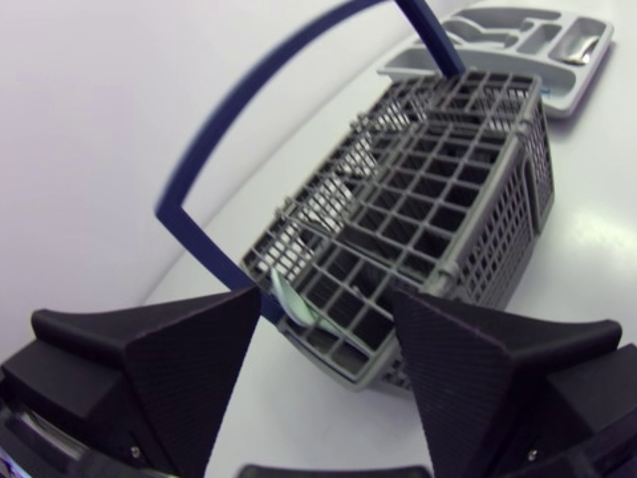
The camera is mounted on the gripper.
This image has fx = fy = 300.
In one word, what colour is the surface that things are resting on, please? White
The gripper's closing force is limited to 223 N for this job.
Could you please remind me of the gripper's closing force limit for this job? It is 223 N.
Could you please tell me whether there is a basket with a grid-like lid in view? Yes, there is a basket with a grid-like lid.
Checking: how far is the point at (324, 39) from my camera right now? 24.4 inches
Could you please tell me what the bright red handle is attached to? The handle is blue, not red.
